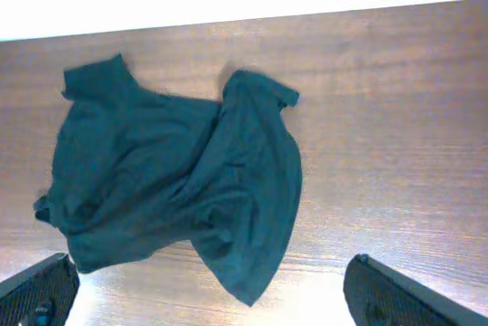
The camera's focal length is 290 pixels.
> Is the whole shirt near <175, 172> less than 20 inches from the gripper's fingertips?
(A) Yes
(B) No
(A)
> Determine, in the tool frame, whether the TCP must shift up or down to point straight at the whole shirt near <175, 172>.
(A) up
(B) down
(B)
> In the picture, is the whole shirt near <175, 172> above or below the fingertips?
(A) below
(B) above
(B)
